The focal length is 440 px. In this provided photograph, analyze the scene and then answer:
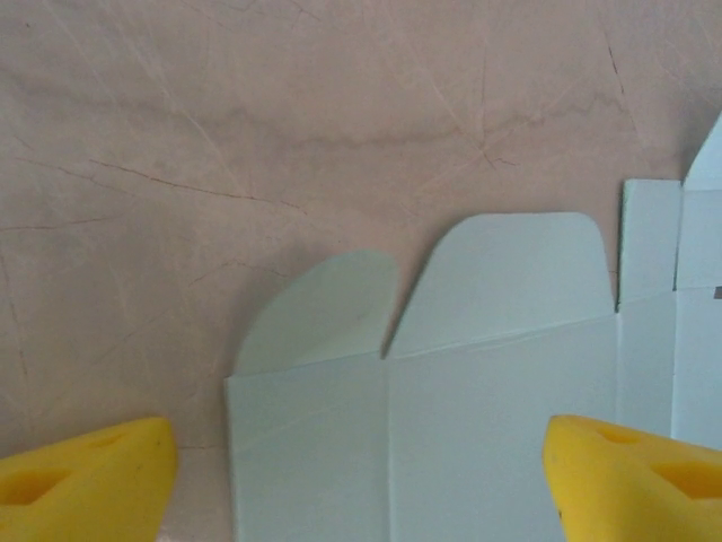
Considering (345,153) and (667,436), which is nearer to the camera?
(345,153)

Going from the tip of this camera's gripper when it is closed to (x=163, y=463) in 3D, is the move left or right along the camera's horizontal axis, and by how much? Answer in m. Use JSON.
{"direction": "left", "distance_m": 0.039}

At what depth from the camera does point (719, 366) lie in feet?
0.670

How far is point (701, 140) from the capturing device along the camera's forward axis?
0.182 meters

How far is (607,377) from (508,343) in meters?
0.056

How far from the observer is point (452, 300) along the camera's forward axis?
0.127 meters

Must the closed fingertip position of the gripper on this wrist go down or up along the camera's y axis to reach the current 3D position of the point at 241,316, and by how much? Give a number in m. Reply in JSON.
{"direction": "up", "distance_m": 0.025}

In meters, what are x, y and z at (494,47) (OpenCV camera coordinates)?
(0.041, -0.065, 0.127)

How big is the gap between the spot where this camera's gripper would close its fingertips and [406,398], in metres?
0.033

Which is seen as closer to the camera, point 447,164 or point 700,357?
point 447,164

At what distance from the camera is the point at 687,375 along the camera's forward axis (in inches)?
7.55

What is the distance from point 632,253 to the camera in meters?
0.165

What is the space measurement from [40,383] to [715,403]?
0.862ft

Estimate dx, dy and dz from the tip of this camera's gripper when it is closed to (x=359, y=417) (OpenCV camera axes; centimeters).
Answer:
(0.0, 0.3, 2.3)

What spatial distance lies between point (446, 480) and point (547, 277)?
0.072 meters

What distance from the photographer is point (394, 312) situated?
0.388ft

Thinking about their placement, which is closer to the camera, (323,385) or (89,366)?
(89,366)

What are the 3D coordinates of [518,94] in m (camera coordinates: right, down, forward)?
(0.049, -0.054, 0.133)

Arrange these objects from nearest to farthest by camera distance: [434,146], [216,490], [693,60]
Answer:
1. [216,490]
2. [434,146]
3. [693,60]

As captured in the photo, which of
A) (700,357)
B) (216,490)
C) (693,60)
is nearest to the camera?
(216,490)

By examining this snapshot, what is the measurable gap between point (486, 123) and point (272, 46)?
65mm

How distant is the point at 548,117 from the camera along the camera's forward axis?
0.140 meters

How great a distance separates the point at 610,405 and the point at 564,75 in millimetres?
121

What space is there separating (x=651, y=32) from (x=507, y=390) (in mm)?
141

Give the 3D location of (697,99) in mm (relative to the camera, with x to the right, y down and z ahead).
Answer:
(140, -70, 178)

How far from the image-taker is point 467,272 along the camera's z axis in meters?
0.129

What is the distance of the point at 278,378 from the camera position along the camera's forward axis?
105mm
